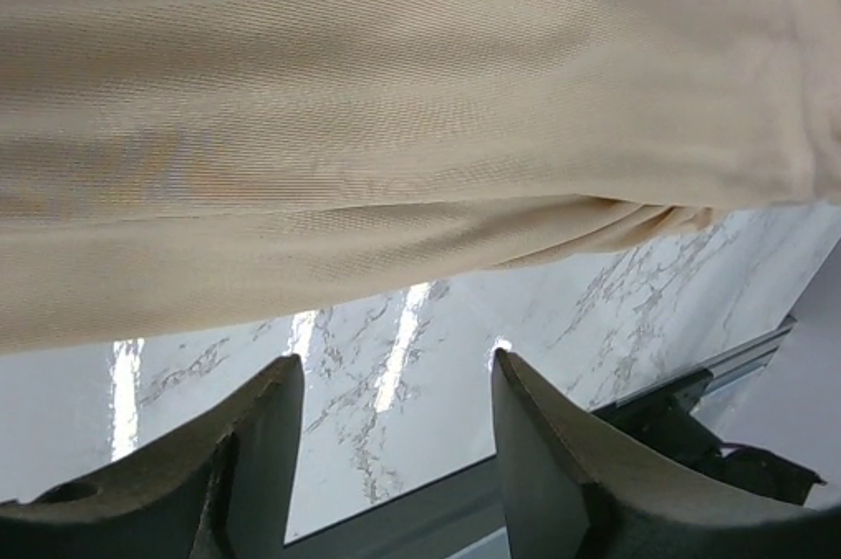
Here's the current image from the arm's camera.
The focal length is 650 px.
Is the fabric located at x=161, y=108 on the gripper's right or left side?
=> left
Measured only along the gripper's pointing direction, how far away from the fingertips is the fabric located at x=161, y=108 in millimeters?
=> 56
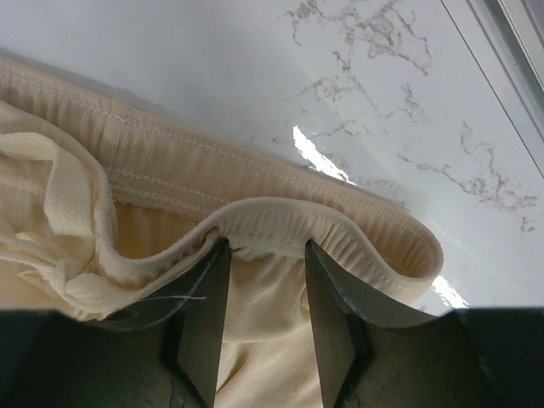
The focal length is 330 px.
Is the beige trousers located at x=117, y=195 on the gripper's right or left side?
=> left
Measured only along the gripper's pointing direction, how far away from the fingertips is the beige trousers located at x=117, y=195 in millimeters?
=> 10
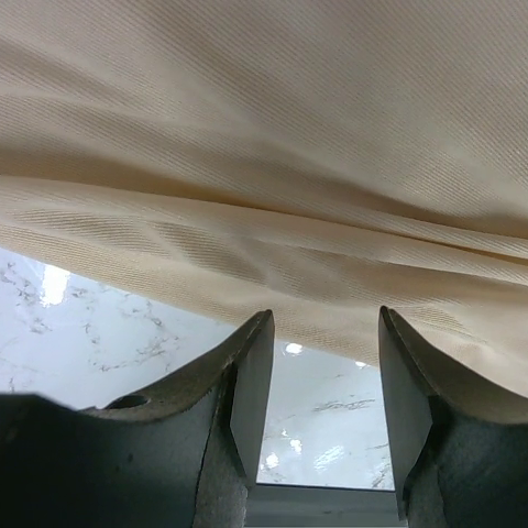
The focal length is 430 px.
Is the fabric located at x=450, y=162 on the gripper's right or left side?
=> right
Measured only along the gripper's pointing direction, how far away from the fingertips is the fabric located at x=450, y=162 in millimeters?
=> 33
